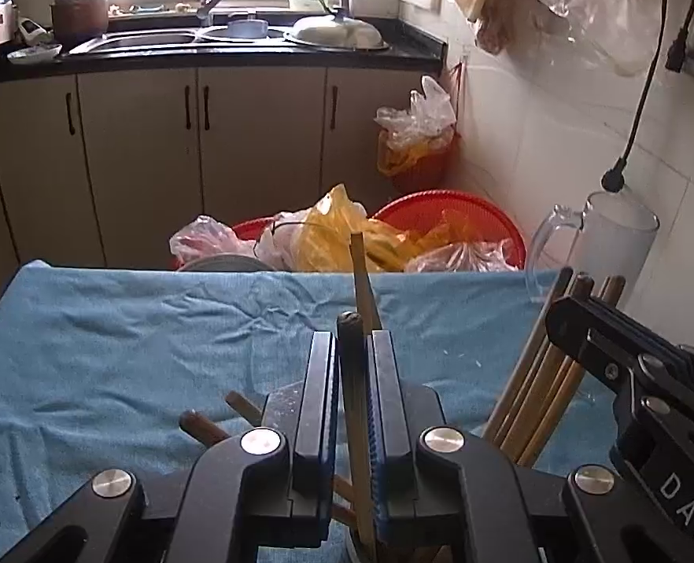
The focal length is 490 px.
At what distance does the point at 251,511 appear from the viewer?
0.070 meters

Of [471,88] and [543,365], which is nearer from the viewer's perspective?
[543,365]

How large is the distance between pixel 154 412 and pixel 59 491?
108 mm

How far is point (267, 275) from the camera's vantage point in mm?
529

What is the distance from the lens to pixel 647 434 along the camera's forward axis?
0.303 ft

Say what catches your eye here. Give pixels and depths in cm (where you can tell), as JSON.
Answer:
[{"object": "blue cloth", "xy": [119, 366], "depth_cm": 40.1}, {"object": "light wooden chopstick", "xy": [359, 270]}, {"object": "glass mug", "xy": [607, 238]}]

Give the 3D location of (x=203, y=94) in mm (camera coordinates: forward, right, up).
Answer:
(1257, -411, 521)

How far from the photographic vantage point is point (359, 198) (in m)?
1.541

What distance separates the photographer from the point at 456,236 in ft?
3.062

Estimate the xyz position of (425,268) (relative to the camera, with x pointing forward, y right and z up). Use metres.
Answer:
(0.863, 0.140, 0.022)

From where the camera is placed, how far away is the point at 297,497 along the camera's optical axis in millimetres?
75

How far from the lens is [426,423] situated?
0.296ft

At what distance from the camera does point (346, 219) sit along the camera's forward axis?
843mm

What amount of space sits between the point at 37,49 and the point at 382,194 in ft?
4.061

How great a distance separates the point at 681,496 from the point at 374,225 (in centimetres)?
85.4

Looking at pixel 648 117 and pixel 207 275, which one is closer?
pixel 207 275

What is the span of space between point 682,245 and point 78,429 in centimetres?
70.6

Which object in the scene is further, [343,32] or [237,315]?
[343,32]
